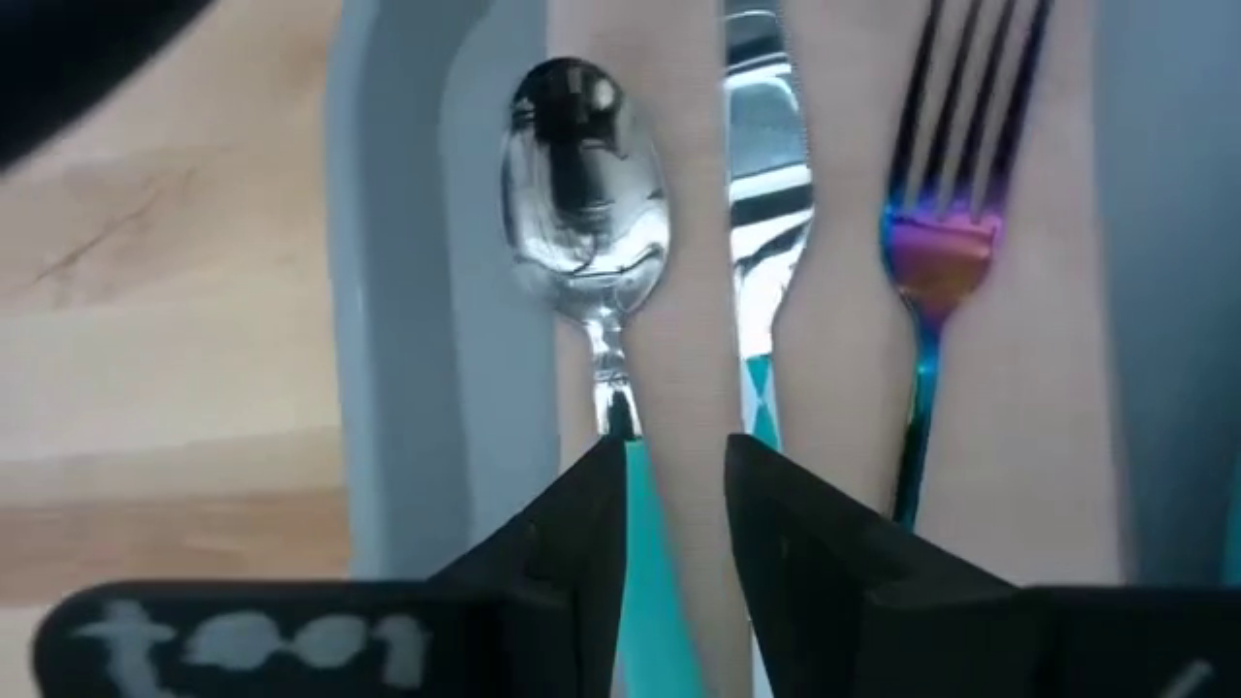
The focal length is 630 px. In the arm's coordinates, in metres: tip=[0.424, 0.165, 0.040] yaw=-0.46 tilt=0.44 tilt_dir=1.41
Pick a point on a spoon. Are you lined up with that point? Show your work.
Spoon: pixel (580, 165)
Going straight down, the gripper lands at: (691, 448)
Offset right in the picture ≈ -0.024 m
Offset up in the picture ≈ 0.065 m
Picture right, in the arm's axes = (cos(yaw), sin(yaw)) = (cos(-0.46), sin(-0.46)) = (0.896, -0.444)
Picture up, in the arm's axes = (-sin(yaw), cos(yaw)) = (0.444, 0.896)
Move = offset right × picture right + offset up × picture up = -0.024 × (0.896, -0.444) + 0.065 × (0.444, 0.896) = (0.007, 0.069) m
New position = tip + move = (0.424, 0.165) + (0.007, 0.069) = (0.431, 0.234) m
Distance to move = √(0.007² + 0.069²) = 0.069 m
Lined up (within 0.02 m)? 0.069 ≥ 0.02, so no
